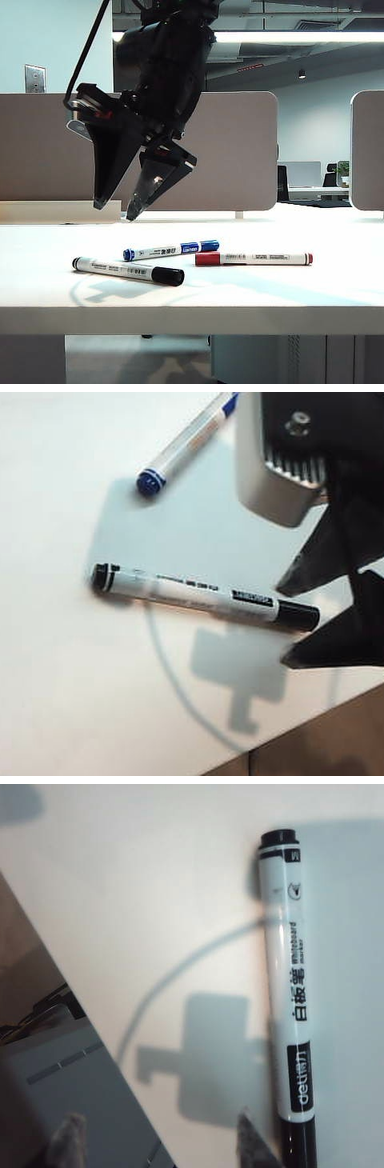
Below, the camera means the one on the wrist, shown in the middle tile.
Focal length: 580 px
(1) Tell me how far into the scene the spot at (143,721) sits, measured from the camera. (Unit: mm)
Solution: That's 327 mm.
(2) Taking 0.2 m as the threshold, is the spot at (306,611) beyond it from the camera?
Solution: yes
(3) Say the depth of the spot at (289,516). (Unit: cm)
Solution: Roughly 18.5 cm from the viewpoint.
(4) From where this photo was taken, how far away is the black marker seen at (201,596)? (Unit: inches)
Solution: 13.8 in, roughly.
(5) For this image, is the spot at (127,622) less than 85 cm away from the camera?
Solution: yes
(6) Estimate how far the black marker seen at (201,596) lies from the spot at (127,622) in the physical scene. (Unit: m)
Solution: About 0.046 m apart.
